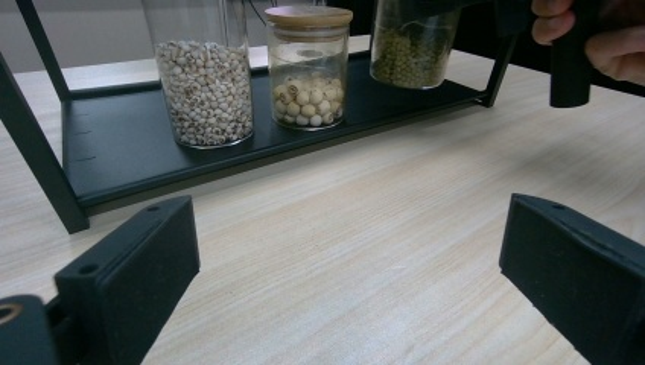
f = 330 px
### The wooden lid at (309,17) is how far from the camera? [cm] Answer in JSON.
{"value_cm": 23.8}

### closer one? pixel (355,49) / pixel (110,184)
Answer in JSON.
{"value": "pixel (110,184)"}

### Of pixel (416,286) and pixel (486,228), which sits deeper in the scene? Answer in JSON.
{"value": "pixel (486,228)"}

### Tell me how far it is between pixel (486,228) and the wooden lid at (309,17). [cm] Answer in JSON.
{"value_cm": 18.7}

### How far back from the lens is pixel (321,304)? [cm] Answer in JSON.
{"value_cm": 15.1}

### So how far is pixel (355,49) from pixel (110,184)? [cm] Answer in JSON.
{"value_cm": 47.1}

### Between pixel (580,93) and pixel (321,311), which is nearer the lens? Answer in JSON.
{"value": "pixel (321,311)"}

